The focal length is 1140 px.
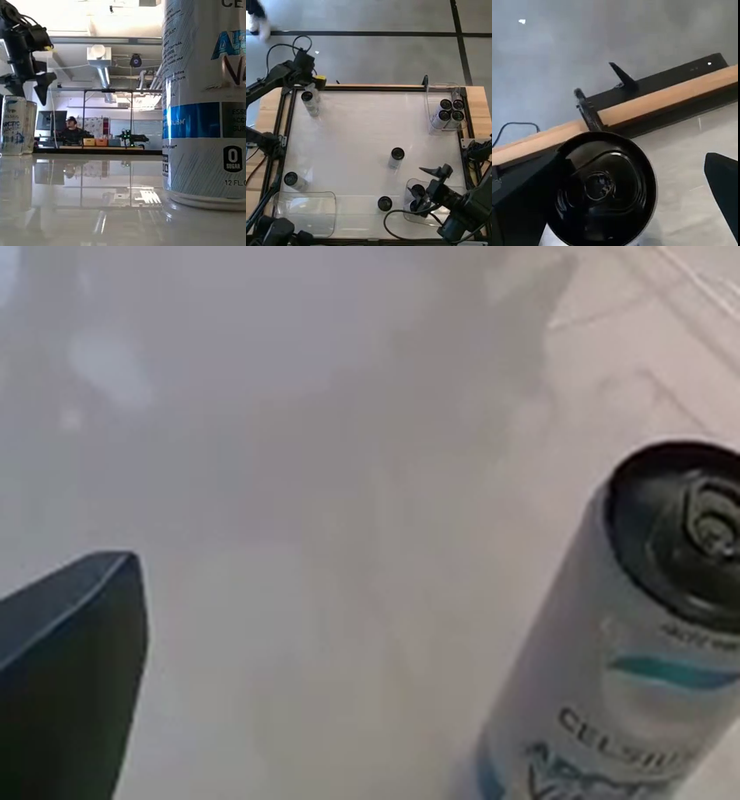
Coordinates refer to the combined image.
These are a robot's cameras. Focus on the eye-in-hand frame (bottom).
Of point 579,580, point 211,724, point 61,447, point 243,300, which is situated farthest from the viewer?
point 243,300

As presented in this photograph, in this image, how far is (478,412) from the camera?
1.616ft

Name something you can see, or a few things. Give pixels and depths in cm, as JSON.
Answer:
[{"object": "mid-table can", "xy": [661, 665], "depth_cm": 25.5}]

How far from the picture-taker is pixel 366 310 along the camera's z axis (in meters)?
0.520

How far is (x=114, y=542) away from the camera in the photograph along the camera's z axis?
42.3 centimetres

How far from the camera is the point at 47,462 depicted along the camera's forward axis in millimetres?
440

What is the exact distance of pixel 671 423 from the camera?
508mm

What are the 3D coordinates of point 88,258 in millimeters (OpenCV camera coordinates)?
(-126, -120, 512)

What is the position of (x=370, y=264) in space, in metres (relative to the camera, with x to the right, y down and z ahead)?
(0.000, -0.124, 0.540)

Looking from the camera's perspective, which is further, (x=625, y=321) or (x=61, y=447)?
(x=625, y=321)

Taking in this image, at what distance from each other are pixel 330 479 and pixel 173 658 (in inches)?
3.94

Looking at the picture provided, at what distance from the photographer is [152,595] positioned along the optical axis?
0.412 metres

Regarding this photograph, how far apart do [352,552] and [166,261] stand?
0.581 ft

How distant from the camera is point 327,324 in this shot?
1.672 ft

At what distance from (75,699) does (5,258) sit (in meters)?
0.452

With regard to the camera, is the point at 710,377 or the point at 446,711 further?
the point at 710,377

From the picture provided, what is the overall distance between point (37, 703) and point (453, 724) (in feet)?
1.062

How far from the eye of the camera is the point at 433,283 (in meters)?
0.541
